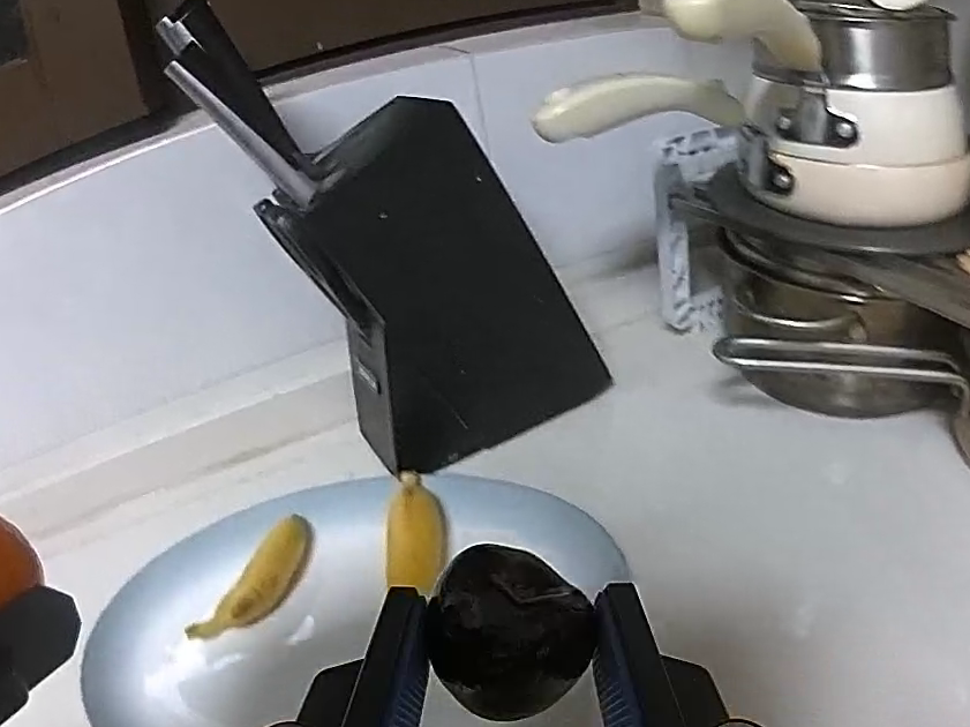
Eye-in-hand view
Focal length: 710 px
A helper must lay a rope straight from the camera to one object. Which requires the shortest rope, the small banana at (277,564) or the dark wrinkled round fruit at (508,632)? the dark wrinkled round fruit
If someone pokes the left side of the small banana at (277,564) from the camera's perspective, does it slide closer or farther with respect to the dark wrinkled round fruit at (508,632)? closer
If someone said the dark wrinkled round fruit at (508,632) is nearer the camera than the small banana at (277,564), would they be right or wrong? right
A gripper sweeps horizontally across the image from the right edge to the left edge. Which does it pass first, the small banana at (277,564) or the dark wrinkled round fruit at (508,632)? the dark wrinkled round fruit
